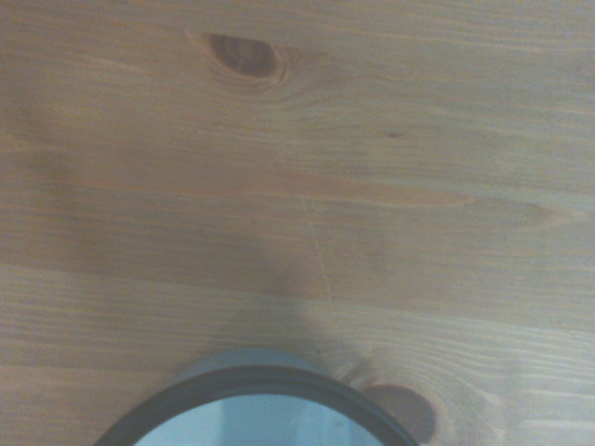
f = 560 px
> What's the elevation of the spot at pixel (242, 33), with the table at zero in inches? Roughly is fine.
It's 0 inches up.
